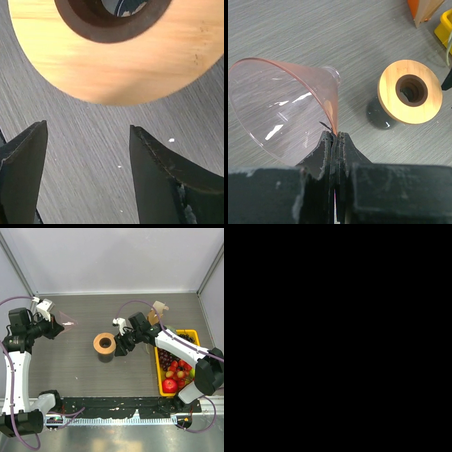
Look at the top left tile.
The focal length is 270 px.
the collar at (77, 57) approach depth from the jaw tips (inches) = 0.7
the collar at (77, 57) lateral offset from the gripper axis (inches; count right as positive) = -0.2
